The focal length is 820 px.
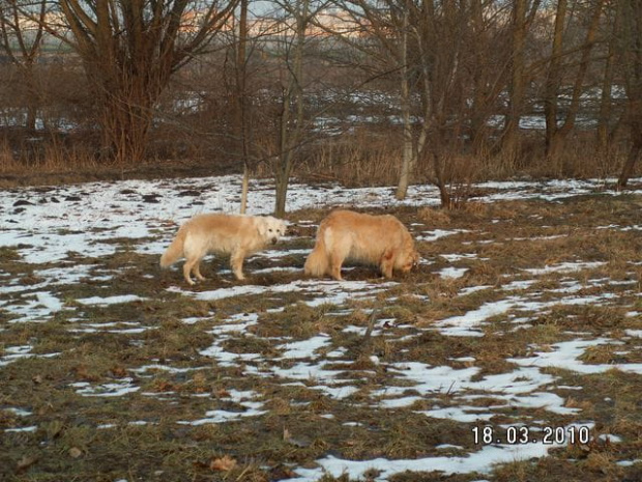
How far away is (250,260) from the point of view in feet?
36.7

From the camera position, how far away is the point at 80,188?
753 inches

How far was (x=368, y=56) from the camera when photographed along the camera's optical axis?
1964 cm

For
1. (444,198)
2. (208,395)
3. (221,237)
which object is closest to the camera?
(208,395)

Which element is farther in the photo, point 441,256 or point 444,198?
point 444,198

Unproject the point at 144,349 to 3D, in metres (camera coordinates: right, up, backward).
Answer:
(-1.47, -0.91, -6.84)

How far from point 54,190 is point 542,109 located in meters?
15.8

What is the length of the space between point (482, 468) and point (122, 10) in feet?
73.7

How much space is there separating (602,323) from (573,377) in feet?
5.11

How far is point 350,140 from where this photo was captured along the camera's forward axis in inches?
929

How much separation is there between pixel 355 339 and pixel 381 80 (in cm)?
1257

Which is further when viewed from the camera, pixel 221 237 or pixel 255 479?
pixel 221 237

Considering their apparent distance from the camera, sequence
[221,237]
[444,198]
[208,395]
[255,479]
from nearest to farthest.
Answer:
[255,479], [208,395], [221,237], [444,198]

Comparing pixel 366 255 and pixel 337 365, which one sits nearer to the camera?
pixel 337 365

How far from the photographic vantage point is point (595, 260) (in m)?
10.2

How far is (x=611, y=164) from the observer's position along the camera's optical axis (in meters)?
20.1

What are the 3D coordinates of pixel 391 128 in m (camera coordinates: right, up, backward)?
(1.59, 2.53, -18.39)

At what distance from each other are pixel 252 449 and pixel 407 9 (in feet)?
40.4

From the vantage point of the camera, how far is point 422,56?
15.0 meters

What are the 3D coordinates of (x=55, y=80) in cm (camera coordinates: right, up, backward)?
(-814, 492, -2514)

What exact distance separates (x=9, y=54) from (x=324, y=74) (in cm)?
1306

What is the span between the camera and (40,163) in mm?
23047

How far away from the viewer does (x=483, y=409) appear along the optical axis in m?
5.22
